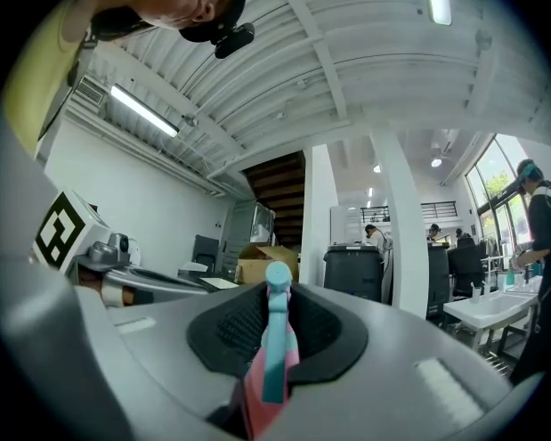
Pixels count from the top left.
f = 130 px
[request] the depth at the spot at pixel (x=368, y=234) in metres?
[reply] 1.99
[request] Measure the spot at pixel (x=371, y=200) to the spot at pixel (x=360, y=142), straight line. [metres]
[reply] 2.82
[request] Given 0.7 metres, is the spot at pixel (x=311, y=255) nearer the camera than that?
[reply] No.
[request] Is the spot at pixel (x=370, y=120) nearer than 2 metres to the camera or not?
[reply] Yes.
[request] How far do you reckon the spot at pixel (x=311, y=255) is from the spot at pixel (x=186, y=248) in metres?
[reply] 2.79
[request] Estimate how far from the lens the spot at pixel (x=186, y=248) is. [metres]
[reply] 2.73
